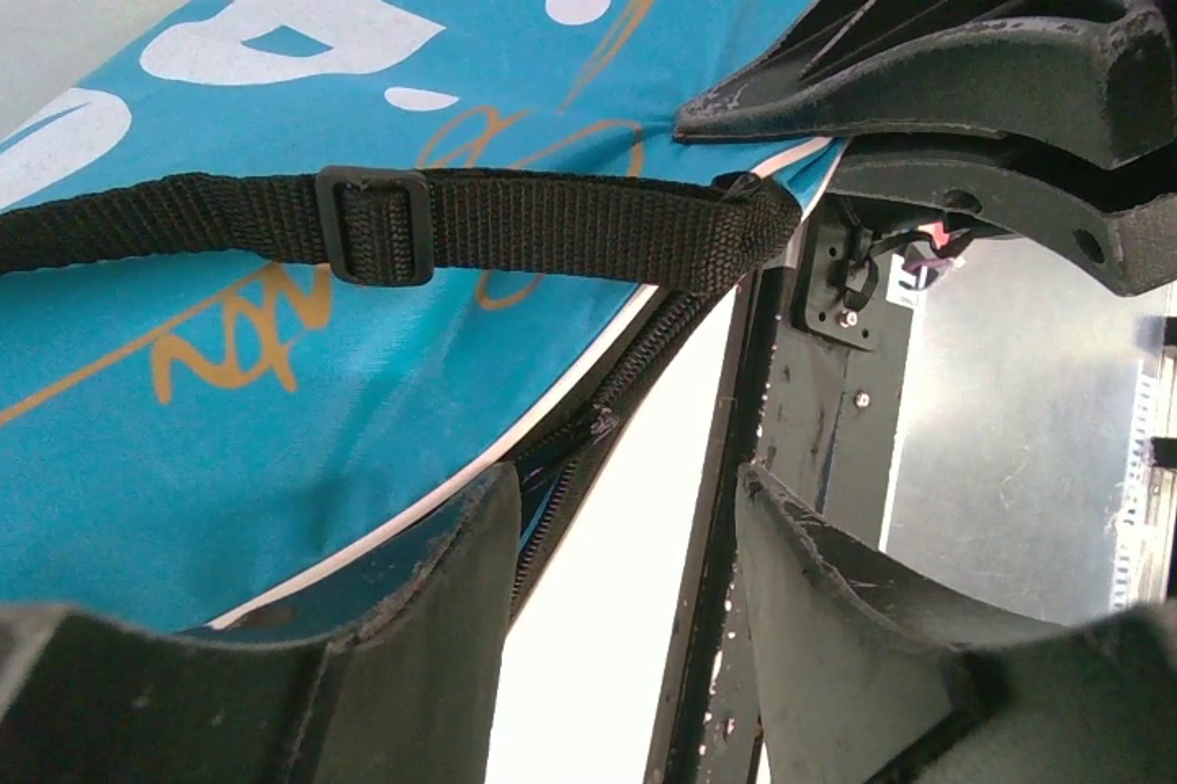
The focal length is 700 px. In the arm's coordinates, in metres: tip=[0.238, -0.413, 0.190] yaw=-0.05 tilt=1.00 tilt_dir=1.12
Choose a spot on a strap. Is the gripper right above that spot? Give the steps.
Strap: at (388, 224)
Going straight down, the gripper lands at: (411, 438)
Offset right in the picture ≈ -0.047 m
Offset up in the picture ≈ 0.049 m
Picture right, in the arm's axes = (cos(yaw), sin(yaw)) = (cos(-0.05), sin(-0.05)) = (0.999, -0.050)
Picture up, in the arm's axes = (-sin(yaw), cos(yaw)) = (0.050, 0.999)
Move = offset right * picture right + offset up * picture up = -0.047 * (0.999, -0.050) + 0.049 * (0.050, 0.999) = (-0.045, 0.051) m
Goal = tip + move = (0.238, -0.413) + (-0.045, 0.051) = (0.193, -0.362) m
Distance to move = sqrt((-0.045)^2 + 0.051^2) = 0.068 m
Lined up (within 0.02 m)? 0.068 >= 0.02, so no
